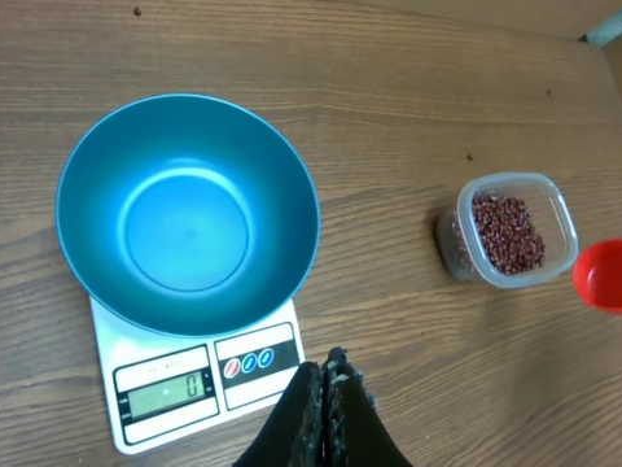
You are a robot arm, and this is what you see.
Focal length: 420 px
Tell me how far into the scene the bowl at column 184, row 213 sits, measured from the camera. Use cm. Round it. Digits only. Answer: 34
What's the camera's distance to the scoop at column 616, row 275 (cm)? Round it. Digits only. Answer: 36
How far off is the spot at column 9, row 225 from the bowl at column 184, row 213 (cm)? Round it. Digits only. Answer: 13
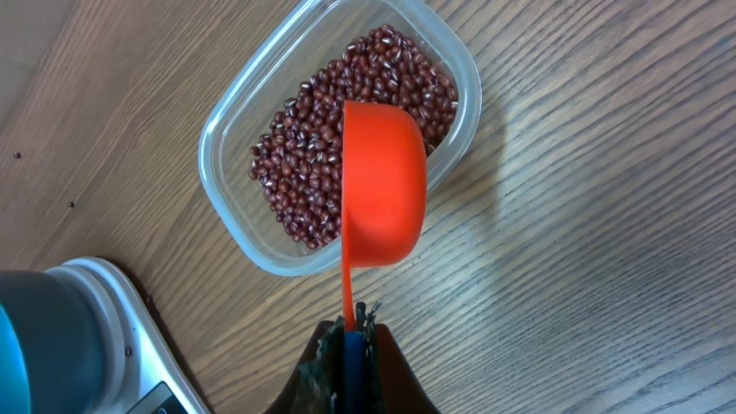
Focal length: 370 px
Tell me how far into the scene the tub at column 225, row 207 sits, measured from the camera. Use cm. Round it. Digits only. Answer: 22
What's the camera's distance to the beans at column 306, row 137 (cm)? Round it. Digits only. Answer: 23
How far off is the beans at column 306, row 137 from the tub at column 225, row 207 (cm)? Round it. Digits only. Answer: 6
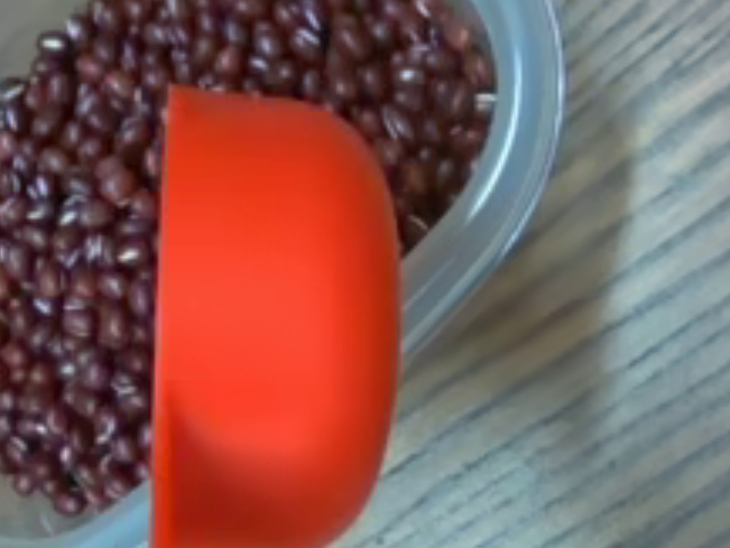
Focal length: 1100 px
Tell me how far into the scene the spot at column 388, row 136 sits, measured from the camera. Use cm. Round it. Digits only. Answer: 21
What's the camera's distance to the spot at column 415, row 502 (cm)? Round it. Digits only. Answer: 25
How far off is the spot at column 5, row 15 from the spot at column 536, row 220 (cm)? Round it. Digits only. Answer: 12
